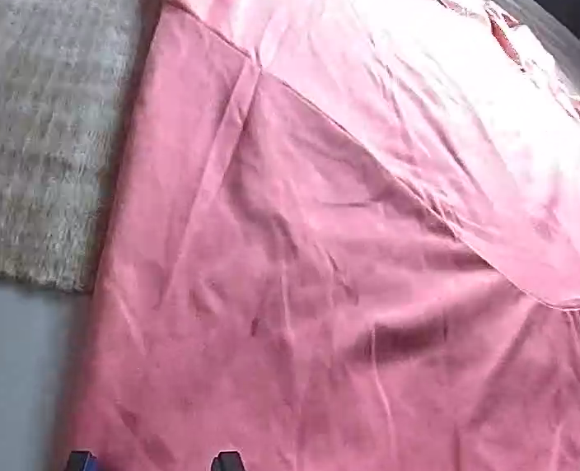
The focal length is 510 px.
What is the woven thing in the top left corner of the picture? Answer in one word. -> Rug
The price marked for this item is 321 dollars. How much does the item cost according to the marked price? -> The item costs 321 dollars.
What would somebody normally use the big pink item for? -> It is normally worn as clothing.
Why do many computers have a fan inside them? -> The fan moves air through the computer to keep its parts from overheating.
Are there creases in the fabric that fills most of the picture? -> Yes, quite a few.
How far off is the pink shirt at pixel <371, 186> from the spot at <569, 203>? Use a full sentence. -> The vector from the spot at <569, 203> to the pink shirt at pixel <371, 186> has a length of 218 mm.
